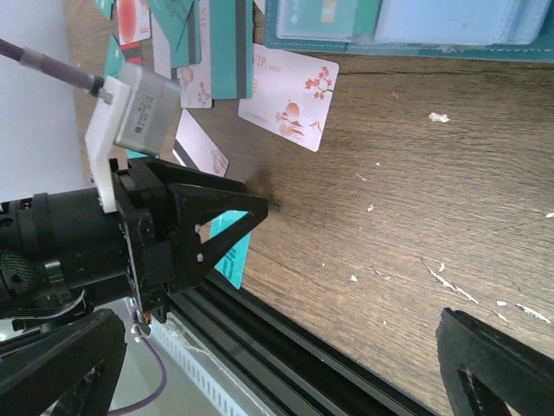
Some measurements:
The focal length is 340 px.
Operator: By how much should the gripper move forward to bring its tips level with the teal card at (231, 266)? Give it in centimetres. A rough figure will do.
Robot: 19
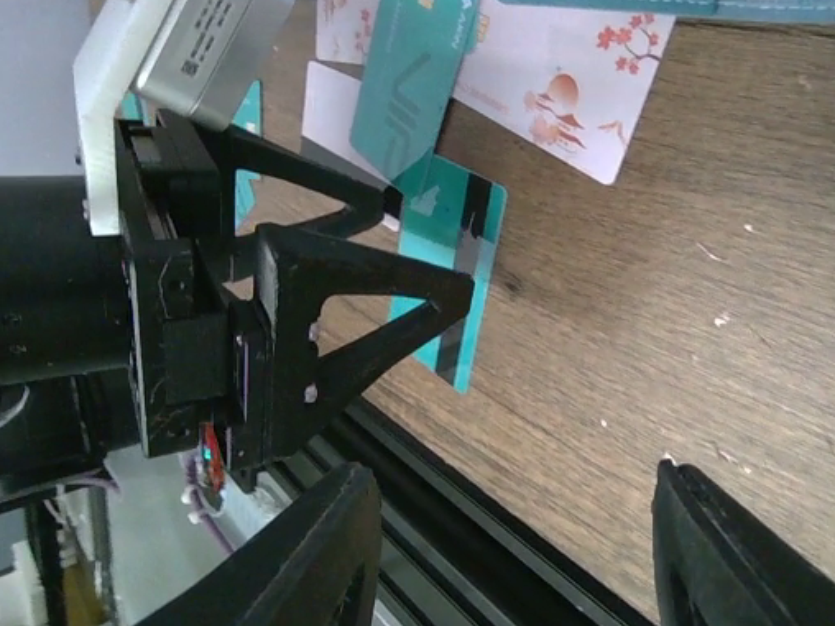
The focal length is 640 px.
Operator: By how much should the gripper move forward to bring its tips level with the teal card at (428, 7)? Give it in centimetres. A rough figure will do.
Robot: 18
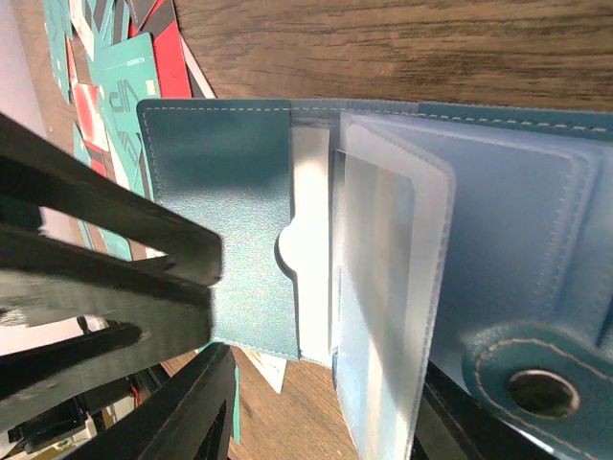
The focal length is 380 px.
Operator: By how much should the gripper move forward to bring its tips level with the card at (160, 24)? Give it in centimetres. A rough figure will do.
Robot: 14
